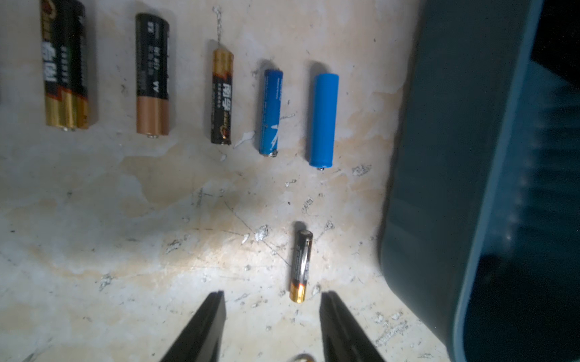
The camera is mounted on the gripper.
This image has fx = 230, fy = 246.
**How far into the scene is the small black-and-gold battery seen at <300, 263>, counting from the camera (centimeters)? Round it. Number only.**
14

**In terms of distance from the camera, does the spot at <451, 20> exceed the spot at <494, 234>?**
no

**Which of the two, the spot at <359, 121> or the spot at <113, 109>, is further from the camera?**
spot at <359, 121>

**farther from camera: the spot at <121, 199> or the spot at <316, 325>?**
spot at <316, 325>

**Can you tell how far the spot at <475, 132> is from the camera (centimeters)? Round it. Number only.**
10

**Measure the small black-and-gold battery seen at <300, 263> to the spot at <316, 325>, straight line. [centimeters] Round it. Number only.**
6

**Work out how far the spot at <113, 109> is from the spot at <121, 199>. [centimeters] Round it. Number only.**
4

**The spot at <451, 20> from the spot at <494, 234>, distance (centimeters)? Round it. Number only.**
17

